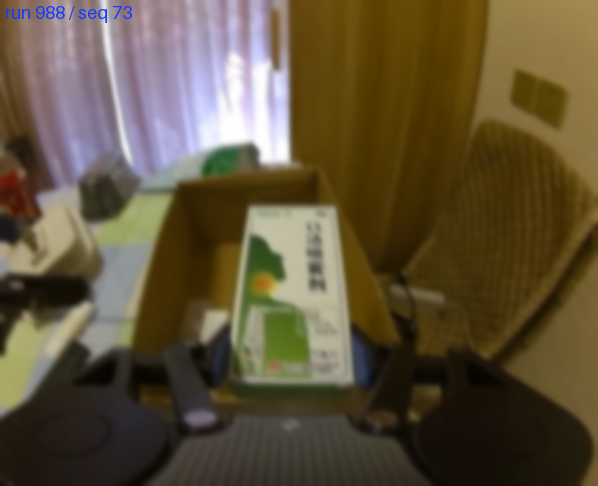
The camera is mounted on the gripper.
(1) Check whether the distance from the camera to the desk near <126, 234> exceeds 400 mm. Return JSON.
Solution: {"estimate": true}
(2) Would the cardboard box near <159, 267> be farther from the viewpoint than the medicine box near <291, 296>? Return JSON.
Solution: {"estimate": true}
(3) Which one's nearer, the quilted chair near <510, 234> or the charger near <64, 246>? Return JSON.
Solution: {"estimate": "charger"}
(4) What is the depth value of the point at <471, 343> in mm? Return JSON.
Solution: {"estimate_mm": 618}
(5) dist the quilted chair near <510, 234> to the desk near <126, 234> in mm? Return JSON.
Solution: {"estimate_mm": 778}
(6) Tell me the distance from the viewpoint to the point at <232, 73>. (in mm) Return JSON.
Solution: {"estimate_mm": 1299}
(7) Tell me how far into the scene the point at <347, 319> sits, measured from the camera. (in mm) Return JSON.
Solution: {"estimate_mm": 127}
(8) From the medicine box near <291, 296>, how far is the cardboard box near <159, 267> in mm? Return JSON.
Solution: {"estimate_mm": 227}
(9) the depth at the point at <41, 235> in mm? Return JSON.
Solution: {"estimate_mm": 140}
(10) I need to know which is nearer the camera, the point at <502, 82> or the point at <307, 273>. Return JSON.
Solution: {"estimate": "point at <307, 273>"}
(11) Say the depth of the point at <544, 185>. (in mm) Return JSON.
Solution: {"estimate_mm": 442}
